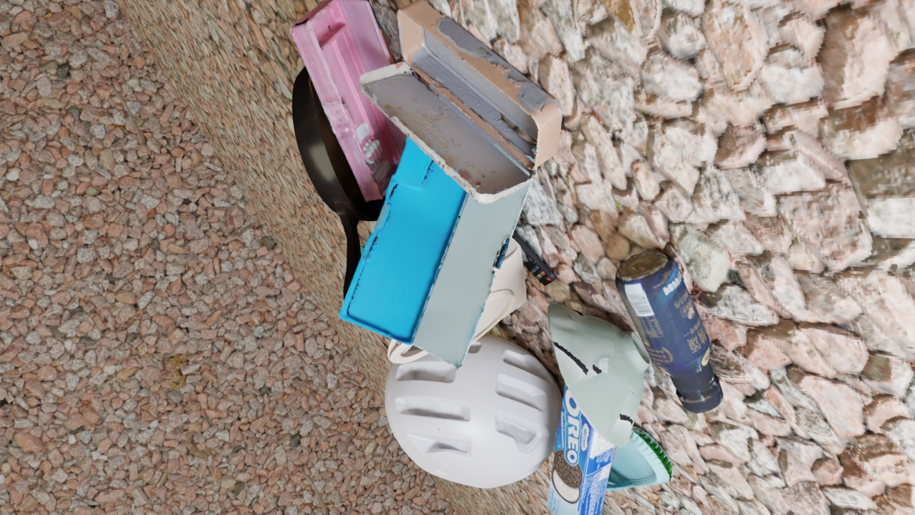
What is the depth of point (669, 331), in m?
0.575
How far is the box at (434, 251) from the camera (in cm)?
71.0
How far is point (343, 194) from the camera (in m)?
0.819
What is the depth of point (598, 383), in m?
0.679
